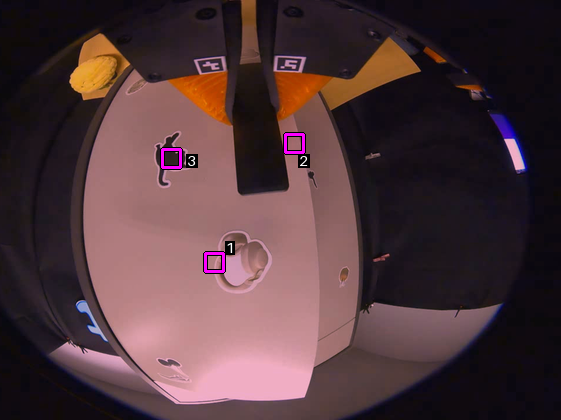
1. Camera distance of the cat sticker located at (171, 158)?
Around 13 centimeters
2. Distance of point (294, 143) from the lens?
Around 15 centimeters
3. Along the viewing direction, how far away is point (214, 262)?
Around 12 centimeters
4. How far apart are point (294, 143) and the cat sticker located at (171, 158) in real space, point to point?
Around 11 centimeters
